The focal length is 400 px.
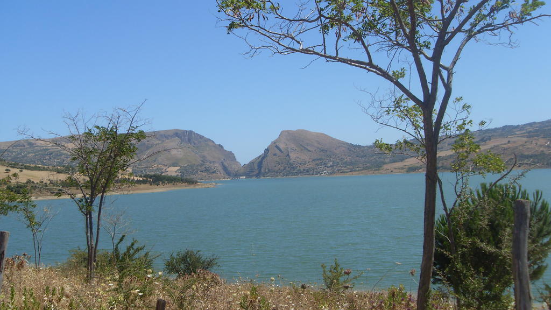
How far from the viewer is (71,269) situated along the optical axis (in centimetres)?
1262

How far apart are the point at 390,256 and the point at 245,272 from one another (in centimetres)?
741

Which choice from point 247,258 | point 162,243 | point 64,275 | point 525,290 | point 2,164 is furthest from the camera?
point 2,164

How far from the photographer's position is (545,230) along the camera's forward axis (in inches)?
397

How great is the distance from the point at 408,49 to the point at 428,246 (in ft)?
8.89

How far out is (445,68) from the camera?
566cm

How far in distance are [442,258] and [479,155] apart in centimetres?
358

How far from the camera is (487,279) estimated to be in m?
6.17

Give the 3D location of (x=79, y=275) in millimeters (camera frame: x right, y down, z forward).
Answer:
(-4773, 2927, 9812)

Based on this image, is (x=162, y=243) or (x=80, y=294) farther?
(x=162, y=243)

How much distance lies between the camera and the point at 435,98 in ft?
17.2

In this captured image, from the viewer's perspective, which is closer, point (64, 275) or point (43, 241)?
point (64, 275)

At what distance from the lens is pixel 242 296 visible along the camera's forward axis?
603cm

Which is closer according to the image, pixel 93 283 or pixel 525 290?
pixel 525 290

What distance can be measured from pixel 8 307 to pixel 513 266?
17.9 ft

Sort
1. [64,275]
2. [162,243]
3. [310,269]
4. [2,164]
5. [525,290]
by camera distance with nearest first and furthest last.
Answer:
[525,290], [64,275], [310,269], [162,243], [2,164]

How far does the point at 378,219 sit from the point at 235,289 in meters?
28.3

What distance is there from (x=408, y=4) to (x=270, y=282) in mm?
12166

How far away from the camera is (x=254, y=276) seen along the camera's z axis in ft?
57.4

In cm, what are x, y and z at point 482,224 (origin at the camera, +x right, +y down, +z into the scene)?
(415, 138, 807)

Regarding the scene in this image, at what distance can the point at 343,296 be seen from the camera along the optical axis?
7719 mm

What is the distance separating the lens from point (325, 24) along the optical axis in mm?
5828

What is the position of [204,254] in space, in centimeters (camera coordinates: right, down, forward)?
(-403, 565, 2281)
